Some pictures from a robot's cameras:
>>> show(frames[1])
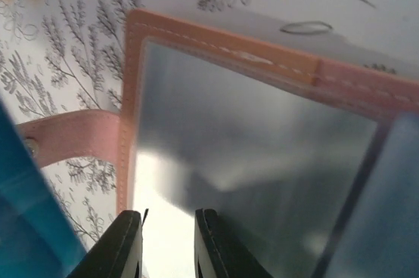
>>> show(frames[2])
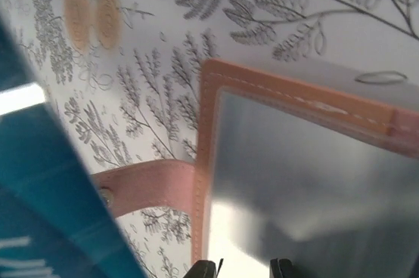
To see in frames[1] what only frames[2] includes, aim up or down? Up
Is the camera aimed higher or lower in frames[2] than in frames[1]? Higher
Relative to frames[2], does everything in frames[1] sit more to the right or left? Left
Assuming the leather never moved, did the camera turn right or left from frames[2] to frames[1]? Right
